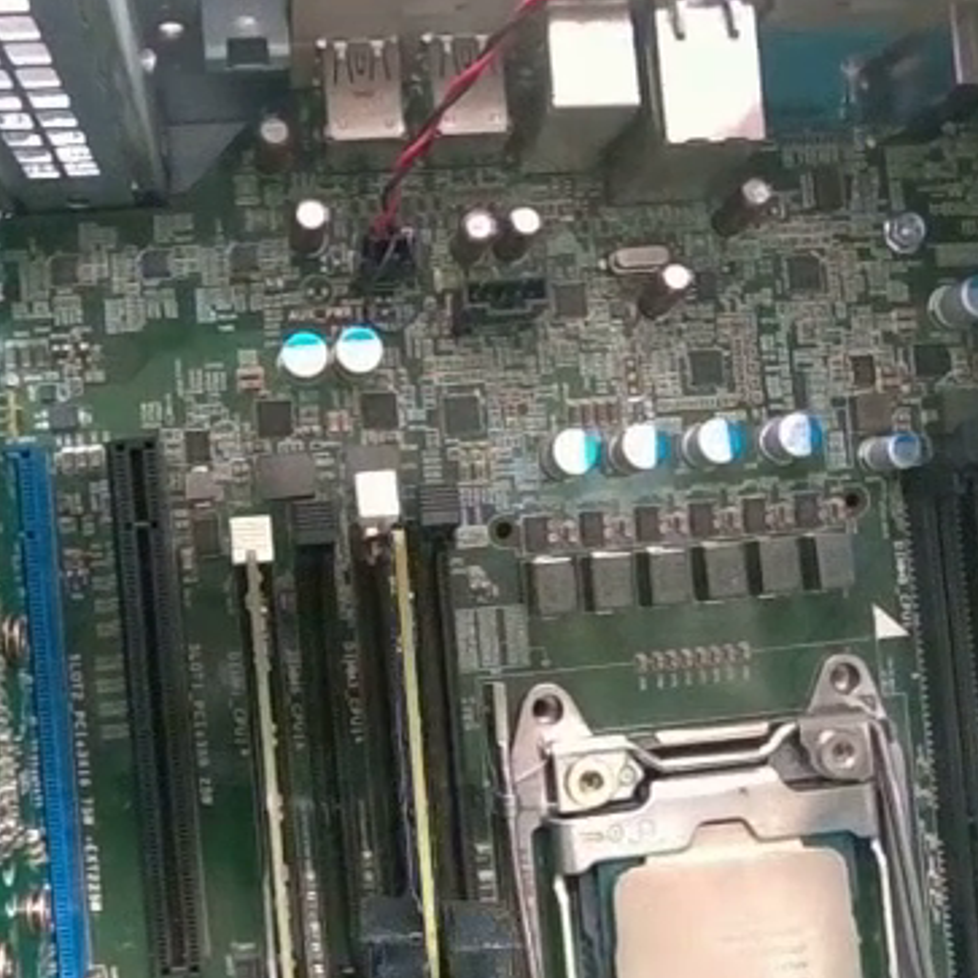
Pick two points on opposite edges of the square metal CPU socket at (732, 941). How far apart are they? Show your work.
True size ≈ 4.4 cm
Edge pixels: (616, 943), (858, 940)
Size in the image = √((858 - 616)² + (943 - 940)²) = 242 px
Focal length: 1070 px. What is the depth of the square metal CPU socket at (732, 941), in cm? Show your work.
Distance = focal length · true size / size in the image = 1070 · 4.4 / 242 = 19.5 cm
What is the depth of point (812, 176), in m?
0.200
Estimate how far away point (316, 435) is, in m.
0.190
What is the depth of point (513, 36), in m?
0.174
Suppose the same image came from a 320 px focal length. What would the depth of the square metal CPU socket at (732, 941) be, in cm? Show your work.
Distance = focal length · true size / size in the image = 320 · 4.4 / 242 = 5.8 cm
